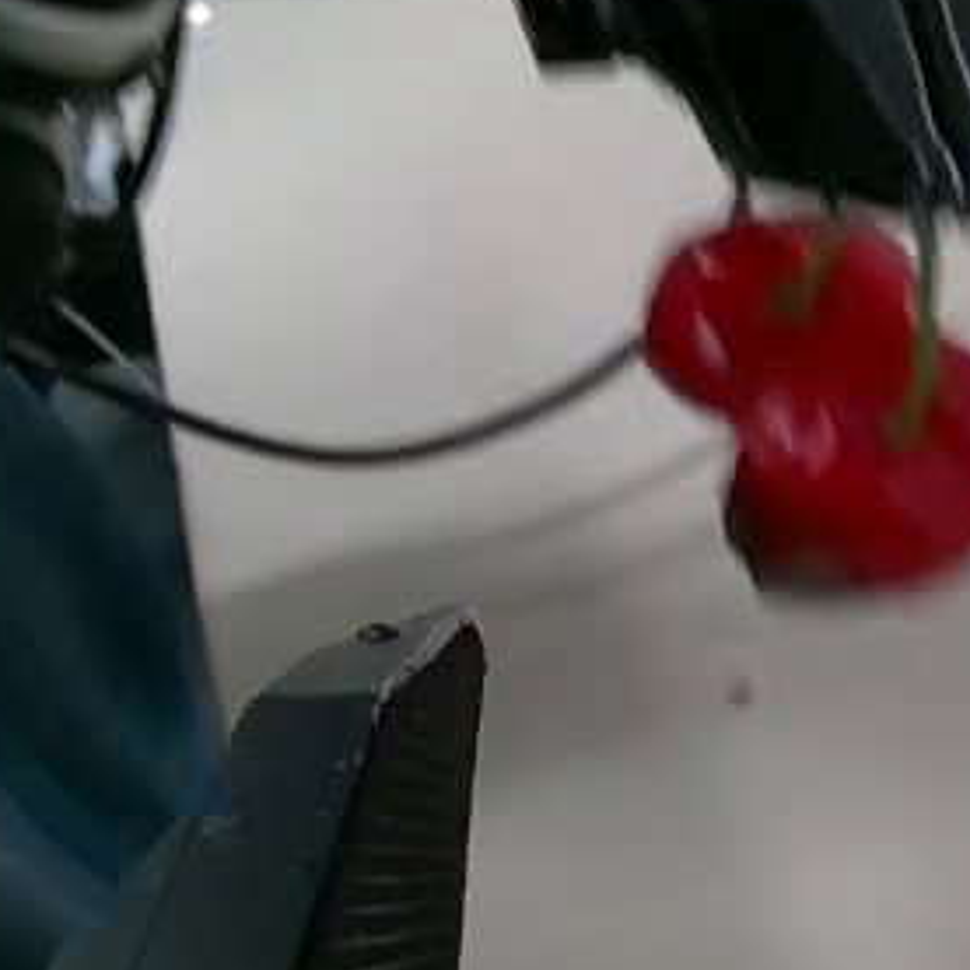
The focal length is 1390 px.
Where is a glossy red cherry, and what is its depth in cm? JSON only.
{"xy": [845, 502], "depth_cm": 12.5}
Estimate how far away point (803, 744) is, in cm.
30.3
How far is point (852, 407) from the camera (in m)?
0.131
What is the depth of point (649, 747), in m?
0.314
